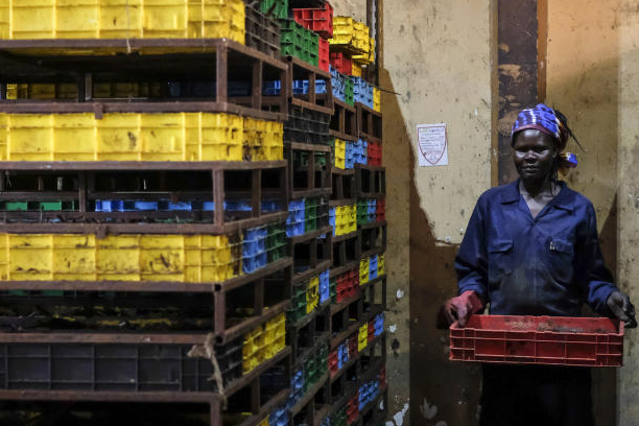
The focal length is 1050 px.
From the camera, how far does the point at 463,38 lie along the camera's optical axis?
9.63m

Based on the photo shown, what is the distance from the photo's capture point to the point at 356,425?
326 inches

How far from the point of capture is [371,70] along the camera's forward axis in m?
9.78

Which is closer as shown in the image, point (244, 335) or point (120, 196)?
point (244, 335)

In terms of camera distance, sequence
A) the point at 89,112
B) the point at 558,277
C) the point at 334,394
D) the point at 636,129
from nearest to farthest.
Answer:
the point at 89,112, the point at 558,277, the point at 334,394, the point at 636,129

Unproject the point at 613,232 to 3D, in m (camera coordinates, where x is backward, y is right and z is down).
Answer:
(-9.39, 2.64, 0.17)

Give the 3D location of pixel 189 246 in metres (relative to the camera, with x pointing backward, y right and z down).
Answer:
(-4.55, -0.57, 0.15)

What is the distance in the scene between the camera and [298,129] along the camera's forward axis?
20.6 ft

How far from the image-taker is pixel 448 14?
31.6ft

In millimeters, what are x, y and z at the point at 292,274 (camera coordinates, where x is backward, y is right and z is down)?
(-5792, -148, 339)

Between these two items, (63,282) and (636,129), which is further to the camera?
(636,129)

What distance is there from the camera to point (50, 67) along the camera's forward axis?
221 inches

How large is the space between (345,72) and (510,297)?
10.5ft

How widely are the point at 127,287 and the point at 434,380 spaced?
18.6 feet

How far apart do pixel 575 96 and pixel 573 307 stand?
3651mm

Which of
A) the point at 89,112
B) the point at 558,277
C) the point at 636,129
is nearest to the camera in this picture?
the point at 89,112

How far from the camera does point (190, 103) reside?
453cm

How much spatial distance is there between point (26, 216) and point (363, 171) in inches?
131

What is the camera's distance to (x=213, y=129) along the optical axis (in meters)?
4.54

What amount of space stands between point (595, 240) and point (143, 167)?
292 cm

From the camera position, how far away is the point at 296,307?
19.7ft

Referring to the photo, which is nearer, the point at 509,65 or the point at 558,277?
the point at 558,277

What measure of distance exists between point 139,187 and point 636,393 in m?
4.98
